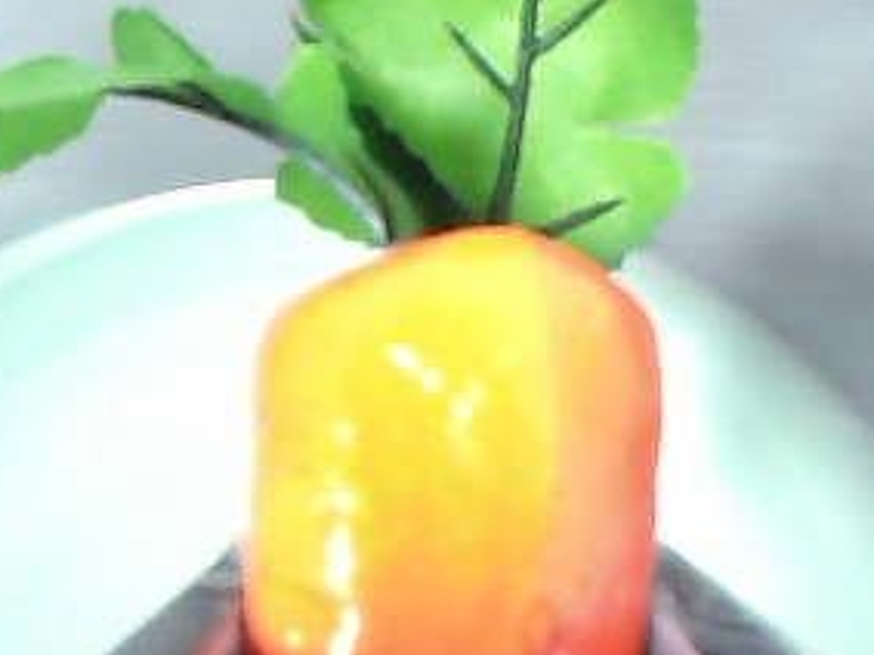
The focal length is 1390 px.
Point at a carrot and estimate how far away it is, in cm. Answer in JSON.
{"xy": [455, 502], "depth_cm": 10.2}
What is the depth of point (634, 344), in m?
0.113
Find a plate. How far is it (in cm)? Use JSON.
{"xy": [13, 464], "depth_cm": 25.1}
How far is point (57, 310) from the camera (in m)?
0.264
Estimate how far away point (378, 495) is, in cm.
10.3
